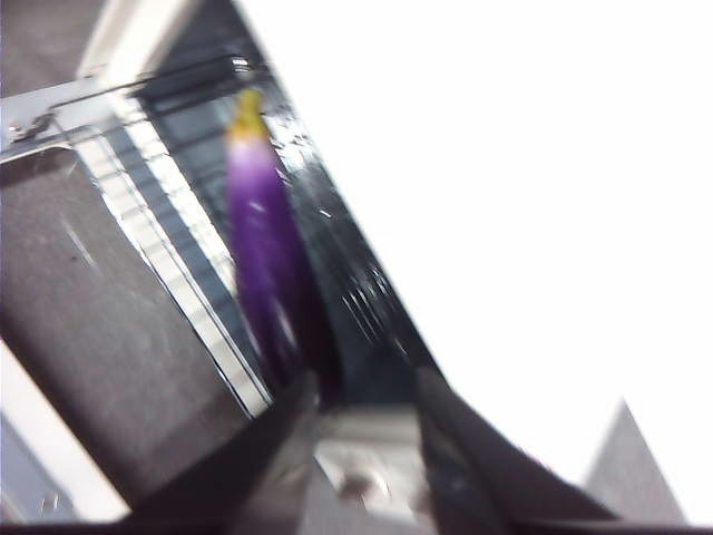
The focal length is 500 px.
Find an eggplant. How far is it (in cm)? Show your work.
Pixel: (291, 333)
Edge pixels: (236, 262), (303, 242)
Apparent size = √((303 − 236)² + (262 − 242)²) = 70 px
Physical size ≈ 4.0 cm
Distance from the camera = focal length × physical size / apparent size = 500 × 4.0 / 70 = 28.6 cm
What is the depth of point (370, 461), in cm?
33.7
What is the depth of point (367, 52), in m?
0.245
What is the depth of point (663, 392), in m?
0.717
